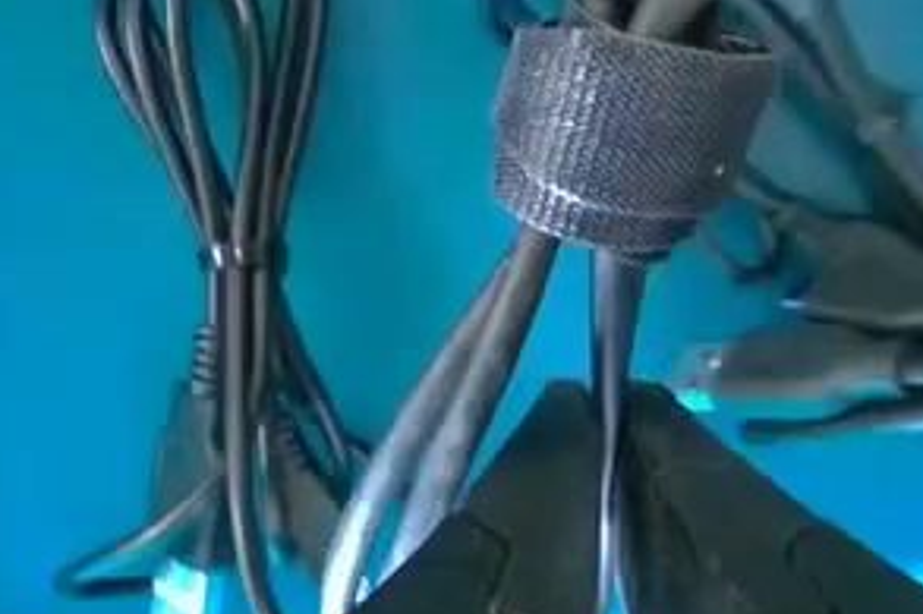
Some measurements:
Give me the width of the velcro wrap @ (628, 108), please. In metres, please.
Approx. 0.020 m.
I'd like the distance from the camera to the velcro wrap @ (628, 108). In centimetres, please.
Approx. 7.9 cm.
